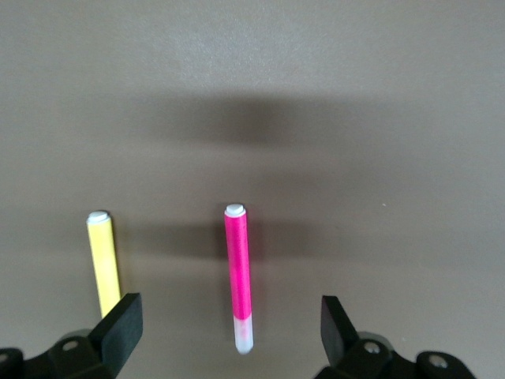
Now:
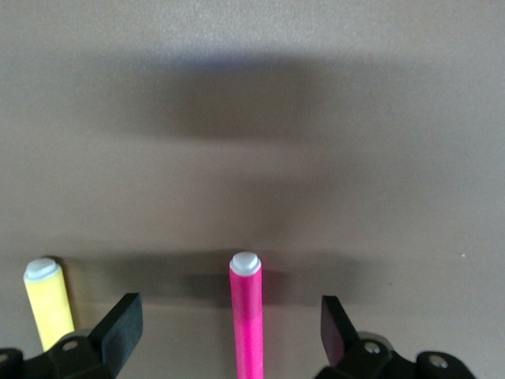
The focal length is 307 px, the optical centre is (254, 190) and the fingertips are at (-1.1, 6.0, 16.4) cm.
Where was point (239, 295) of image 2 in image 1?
[231, 235]
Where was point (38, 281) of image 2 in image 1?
[95, 224]
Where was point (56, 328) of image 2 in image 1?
[106, 273]
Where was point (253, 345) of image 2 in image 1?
[242, 277]
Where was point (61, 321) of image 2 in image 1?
[110, 267]
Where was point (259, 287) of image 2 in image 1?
[244, 228]
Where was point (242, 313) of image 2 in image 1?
[234, 250]
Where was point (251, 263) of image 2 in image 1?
[238, 209]
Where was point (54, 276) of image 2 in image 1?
[105, 222]
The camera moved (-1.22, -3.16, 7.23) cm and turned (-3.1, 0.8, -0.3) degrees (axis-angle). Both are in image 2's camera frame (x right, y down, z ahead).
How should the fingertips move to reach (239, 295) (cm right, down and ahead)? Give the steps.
In image 1: (231, 235)
Lens distortion: small
With the camera's turn undone = (231, 235) rotated by (3.1, -0.8, 0.3) degrees = (227, 218)
Shift in y = 218 - 295 = -77 px
Pixels from centre = 218 - 190 = 28 px
Depth = (focal length * move down - pixels from centre * move ahead) / shift = (307 * (-3.16) - 28 * 7.23) / (-77) = (-970.12 - 202.44) / (-77) = -1172.56 / (-77) = 15.2 cm
Right of the camera = (x - centre x) * depth / focal length = (239 - 254) * 15.2 / 307 = -0.7 cm
Down from the camera = (y - centre y) * depth / focal length = (295 - 190) * 15.2 / 307 = 5.2 cm
Offset = (right, down, depth) - fingertips = (-0.7, 5.2, 15.2) - (-1.1, 6.0, 16.4) = (0.4, -0.8, -1.2) cm
Between the fingers? yes
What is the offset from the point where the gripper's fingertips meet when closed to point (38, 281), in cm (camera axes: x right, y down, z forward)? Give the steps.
In image 1: (95, 224)
Lens distortion: small
With the camera's turn undone = (95, 224) rotated by (3.1, -0.8, 0.3) degrees = (90, 207)
Shift in y = 207 - 281 = -74 px
Pixels from centre = 207 - 190 = 17 px
Depth = (focal length * move down - pixels from centre * move ahead) / shift = (307 * (-3.16) - 17 * 7.23) / (-74) = (-970.12 - 122.91) / (-74) = -1093.03 / (-74) = 14.8 cm
Right of the camera ≈ -10.6 cm
Down from the camera ≈ 4.4 cm
Offset = (right, down, depth) - fingertips = (-10.6, 4.4, 14.8) - (-1.1, 6.0, 16.4) = (-9.5, -1.6, -1.6) cm
Between the fingers? no
